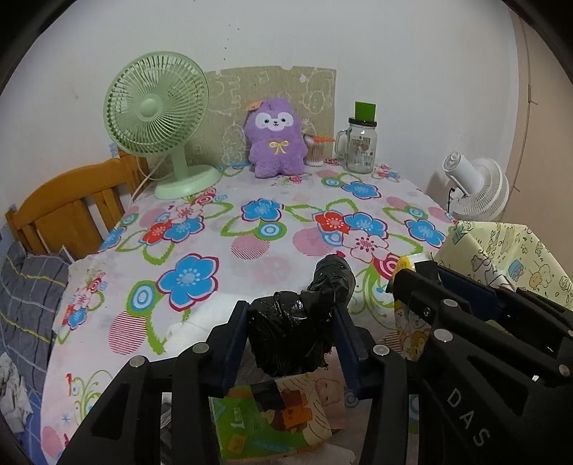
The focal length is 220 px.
Looking through the camera, the spot at pixel (312, 192) is about 42.7 centimeters away.
The spot at pixel (182, 80) has a depth from the camera of 26.0 centimeters.
The distance from the spot at pixel (303, 342) to the spot at pixel (422, 119) is 81.7 centimeters.
The distance from the camera to the spot at pixel (422, 119) is 56.1 centimeters.
